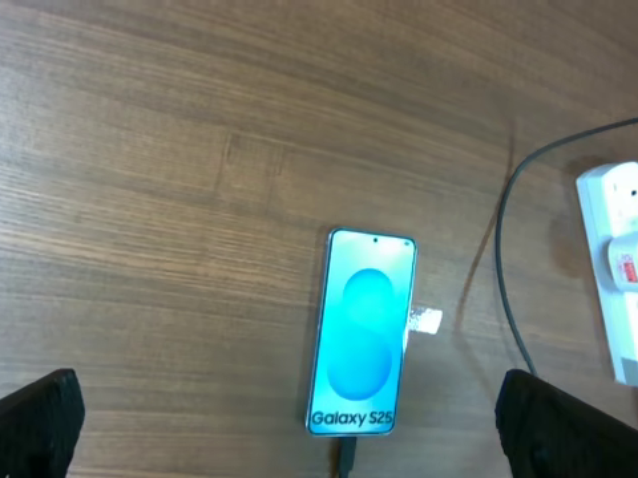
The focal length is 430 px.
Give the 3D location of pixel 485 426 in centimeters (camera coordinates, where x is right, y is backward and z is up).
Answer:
(13.9, -36.7, -15.8)

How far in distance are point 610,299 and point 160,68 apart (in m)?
0.42

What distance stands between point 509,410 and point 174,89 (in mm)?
254

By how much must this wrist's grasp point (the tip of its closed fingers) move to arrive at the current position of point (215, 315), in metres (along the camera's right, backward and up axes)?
(-0.061, -0.184, -0.016)

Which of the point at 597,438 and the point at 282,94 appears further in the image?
the point at 282,94

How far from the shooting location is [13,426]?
6.9 cm

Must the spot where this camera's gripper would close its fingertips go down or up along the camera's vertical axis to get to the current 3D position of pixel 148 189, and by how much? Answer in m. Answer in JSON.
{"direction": "up", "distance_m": 0.065}

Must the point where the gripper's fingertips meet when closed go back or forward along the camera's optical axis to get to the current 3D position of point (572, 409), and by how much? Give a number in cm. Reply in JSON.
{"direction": "back", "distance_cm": 2.0}

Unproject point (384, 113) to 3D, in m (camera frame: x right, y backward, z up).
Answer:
(0.048, -0.324, 0.094)

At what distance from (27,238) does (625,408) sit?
53.2 centimetres

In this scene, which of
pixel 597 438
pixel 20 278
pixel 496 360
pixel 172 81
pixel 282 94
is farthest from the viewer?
pixel 496 360

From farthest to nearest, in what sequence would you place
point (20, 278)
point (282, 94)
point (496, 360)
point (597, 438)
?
point (496, 360) > point (282, 94) > point (20, 278) > point (597, 438)

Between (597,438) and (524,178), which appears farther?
(524,178)

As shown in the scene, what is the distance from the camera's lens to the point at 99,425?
253 millimetres

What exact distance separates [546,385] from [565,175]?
0.37 meters

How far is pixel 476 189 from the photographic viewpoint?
1.175ft

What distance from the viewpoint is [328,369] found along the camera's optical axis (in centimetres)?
30.3

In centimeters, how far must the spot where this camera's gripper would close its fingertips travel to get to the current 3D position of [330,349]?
21.4

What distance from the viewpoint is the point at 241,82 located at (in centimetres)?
28.3

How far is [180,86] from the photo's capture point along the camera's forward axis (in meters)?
0.27

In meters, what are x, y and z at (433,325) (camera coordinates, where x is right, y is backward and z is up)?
(0.090, -0.345, -0.069)

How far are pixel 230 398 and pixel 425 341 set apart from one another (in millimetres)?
156

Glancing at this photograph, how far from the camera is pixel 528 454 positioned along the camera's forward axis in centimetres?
8.7

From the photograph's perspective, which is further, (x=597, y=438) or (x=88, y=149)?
(x=88, y=149)

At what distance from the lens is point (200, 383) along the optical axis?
27.6cm

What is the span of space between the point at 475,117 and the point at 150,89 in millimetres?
250

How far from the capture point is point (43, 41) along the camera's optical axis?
0.24m
